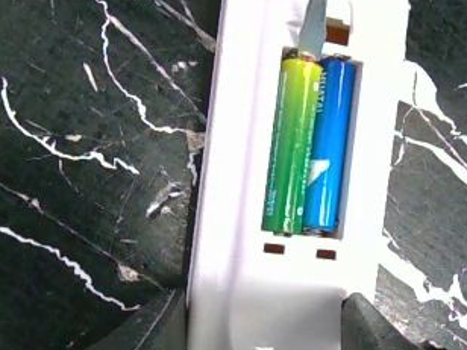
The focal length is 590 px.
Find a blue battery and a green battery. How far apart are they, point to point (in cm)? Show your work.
Blue battery: at (331, 150), depth ≈ 14.7 cm
Green battery: at (291, 150), depth ≈ 14.3 cm
Difference in the image plane ≈ 1.0 cm
Depth difference = 14.7 - 14.3 = 0.4 cm
Total distance = sqrt(difference in the image plane^2 + depth difference^2) = sqrt(1.0^2 + 0.4^2) = 1.1 cm
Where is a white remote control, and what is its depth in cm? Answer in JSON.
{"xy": [250, 29], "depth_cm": 14.2}
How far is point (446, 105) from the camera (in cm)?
17.8
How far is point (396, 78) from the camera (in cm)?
15.0
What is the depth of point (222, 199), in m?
0.14
